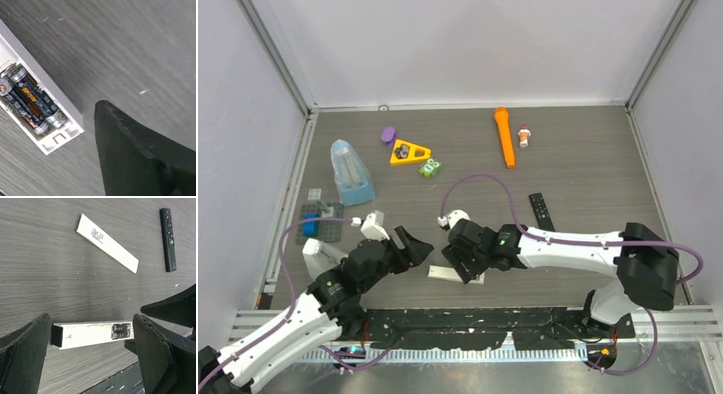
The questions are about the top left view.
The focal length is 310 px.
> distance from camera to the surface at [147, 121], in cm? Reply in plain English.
The camera sees the surface at [147, 121] at a depth of 21.4 centimetres.
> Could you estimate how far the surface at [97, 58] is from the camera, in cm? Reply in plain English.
The range from the camera to the surface at [97, 58] is 19.2 centimetres.
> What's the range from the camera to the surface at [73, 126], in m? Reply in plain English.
The estimated depth of the surface at [73, 126] from the camera is 0.189 metres.
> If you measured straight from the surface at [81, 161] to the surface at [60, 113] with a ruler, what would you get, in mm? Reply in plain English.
Measured in 3D, the distance from the surface at [81, 161] to the surface at [60, 113] is 55 millimetres.
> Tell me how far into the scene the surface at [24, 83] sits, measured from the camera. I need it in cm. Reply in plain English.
From where the picture was taken, the surface at [24, 83] is about 17.1 centimetres away.
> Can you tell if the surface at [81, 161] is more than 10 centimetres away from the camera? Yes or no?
yes
